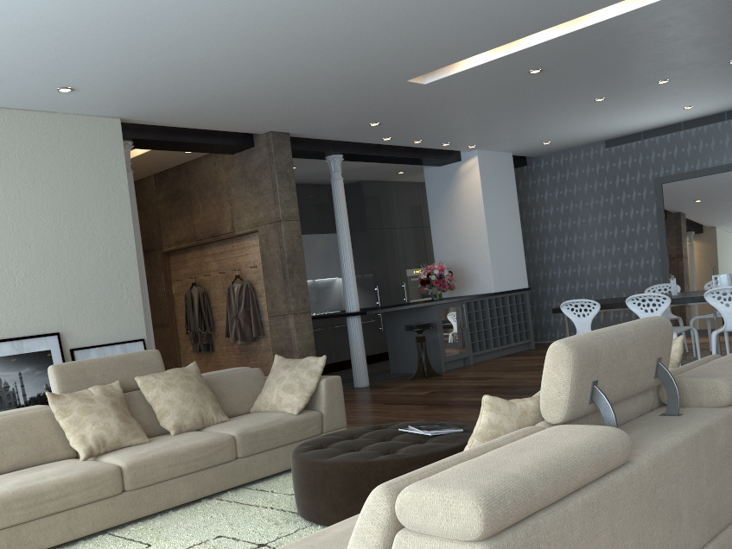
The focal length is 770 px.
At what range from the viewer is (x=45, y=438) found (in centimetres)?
444

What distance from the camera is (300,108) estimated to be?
740cm

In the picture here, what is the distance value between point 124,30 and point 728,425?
4092 millimetres

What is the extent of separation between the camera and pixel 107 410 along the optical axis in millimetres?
4607

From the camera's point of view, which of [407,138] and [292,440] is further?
[407,138]

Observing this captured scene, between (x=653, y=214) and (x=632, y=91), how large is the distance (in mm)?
3206

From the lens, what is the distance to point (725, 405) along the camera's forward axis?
281cm

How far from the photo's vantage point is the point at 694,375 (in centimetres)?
295

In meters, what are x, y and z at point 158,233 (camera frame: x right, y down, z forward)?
(-2.68, -0.53, 9.81)

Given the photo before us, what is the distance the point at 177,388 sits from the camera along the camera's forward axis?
5.03 meters

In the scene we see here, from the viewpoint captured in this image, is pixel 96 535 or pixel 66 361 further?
pixel 66 361

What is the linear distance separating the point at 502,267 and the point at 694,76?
3885 mm

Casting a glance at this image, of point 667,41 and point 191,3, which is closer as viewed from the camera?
point 191,3

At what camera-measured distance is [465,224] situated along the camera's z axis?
37.0 ft

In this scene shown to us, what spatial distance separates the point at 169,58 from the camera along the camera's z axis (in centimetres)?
549

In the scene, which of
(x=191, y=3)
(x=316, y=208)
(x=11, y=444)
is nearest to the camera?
(x=11, y=444)

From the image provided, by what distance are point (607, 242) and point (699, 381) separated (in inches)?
364

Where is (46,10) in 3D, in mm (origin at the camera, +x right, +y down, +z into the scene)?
(-1846, -1523, 4399)

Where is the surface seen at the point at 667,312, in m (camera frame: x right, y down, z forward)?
(3.61, 0.46, 9.31)

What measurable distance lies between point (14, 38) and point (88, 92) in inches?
51.0

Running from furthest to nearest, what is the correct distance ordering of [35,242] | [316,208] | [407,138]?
[316,208] > [407,138] > [35,242]

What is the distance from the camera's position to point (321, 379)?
17.8ft

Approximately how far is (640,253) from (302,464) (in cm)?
882
